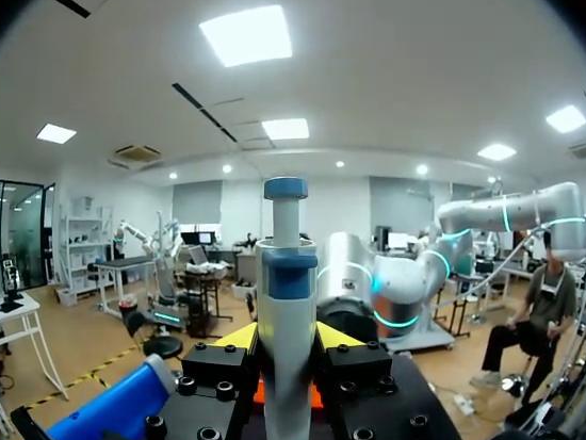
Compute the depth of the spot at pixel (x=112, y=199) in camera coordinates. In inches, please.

147.5 inches

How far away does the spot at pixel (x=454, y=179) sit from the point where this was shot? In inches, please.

186.1 inches

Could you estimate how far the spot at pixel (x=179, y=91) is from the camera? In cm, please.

183.6 centimetres

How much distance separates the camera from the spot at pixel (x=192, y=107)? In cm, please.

222.7 centimetres

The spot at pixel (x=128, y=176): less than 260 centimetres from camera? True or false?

False

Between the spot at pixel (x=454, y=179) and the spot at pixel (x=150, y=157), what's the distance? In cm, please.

692.7 centimetres

